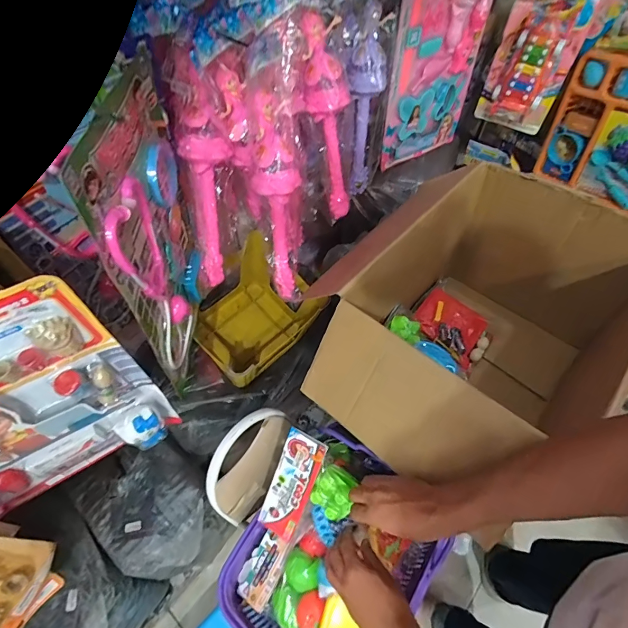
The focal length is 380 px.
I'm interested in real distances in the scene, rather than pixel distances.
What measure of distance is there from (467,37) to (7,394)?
1004mm

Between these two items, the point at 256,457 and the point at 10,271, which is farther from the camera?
the point at 256,457

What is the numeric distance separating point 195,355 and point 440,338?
0.605 metres

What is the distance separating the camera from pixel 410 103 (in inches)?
32.62

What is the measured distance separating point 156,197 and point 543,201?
66.9 centimetres

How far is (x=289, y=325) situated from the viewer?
110.1cm

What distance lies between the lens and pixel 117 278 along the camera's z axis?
0.423 m

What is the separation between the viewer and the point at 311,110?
2.163 ft

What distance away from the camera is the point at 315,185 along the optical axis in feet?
2.573

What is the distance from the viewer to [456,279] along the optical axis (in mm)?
974

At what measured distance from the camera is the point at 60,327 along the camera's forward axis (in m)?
0.376

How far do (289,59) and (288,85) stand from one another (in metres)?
0.037

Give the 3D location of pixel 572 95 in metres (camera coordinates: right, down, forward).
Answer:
(0.585, -0.493, 0.858)

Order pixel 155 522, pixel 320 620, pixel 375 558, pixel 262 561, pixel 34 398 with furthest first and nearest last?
1. pixel 155 522
2. pixel 262 561
3. pixel 320 620
4. pixel 375 558
5. pixel 34 398

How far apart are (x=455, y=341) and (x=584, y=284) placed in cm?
27.2

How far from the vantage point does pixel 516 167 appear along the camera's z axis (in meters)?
1.035

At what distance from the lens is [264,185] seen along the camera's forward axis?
56.7 cm

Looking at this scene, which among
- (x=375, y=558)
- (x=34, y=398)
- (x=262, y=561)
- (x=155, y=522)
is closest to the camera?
(x=34, y=398)

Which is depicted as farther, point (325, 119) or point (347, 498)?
point (325, 119)

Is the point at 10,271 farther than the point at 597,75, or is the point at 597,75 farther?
the point at 597,75

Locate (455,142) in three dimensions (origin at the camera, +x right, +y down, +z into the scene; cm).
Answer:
(42.3, -51.0, 113.2)

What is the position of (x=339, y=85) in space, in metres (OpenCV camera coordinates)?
(0.042, -0.381, 0.635)

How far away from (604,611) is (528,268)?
2.039 ft
